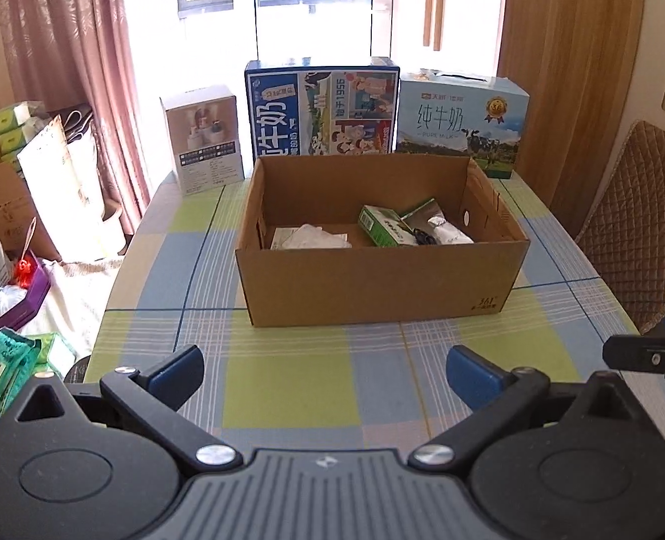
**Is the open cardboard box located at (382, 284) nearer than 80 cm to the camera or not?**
Yes

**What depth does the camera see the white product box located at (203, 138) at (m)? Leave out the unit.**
0.607

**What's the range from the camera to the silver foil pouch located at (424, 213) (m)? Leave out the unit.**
0.553

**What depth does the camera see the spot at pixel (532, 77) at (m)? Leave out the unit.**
0.721

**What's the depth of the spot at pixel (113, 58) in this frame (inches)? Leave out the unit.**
43.7

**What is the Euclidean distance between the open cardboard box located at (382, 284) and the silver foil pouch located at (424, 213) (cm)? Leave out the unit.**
19.1

